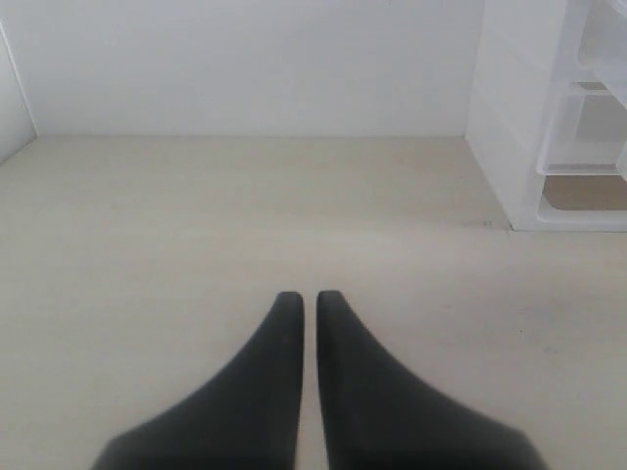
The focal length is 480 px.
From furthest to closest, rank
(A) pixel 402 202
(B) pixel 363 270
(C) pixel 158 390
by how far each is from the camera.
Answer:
(A) pixel 402 202, (B) pixel 363 270, (C) pixel 158 390

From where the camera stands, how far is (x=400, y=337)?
351 mm

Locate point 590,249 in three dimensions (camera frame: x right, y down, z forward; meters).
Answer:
(0.251, 0.032, 0.438)

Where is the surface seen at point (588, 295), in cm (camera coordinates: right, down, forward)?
(21.9, 6.5, 38.6)

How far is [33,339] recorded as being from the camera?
1.173ft

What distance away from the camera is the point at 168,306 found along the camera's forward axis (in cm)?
38.4

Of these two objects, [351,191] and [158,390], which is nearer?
[158,390]

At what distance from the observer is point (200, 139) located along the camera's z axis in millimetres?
672

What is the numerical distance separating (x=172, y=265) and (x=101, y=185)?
195 mm

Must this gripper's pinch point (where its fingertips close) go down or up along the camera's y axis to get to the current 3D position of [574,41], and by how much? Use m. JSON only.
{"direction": "up", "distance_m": 0.165}

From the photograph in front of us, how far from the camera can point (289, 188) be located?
545mm

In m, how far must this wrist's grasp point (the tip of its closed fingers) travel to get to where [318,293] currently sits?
0.269

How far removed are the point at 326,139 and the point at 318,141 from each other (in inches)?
0.51

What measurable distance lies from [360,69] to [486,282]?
33.0 centimetres

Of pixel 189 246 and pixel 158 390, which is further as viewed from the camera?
pixel 189 246

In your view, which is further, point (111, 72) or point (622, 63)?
point (111, 72)

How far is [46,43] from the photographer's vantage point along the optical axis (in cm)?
62.3

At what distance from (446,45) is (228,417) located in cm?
60.2

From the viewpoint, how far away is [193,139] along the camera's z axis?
0.672m

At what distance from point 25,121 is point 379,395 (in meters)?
0.739

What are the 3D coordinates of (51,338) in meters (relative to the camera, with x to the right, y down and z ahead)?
(-0.191, 0.092, 0.358)

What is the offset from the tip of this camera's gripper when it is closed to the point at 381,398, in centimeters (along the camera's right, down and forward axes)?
(0.8, -0.7, -5.4)

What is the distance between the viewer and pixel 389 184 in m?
0.547

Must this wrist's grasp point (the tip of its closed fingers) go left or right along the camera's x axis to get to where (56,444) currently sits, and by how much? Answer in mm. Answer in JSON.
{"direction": "left", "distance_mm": 152}

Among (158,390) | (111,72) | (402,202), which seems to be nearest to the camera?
(158,390)

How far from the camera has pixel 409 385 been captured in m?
0.071

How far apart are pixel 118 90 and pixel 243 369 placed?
2.135 feet
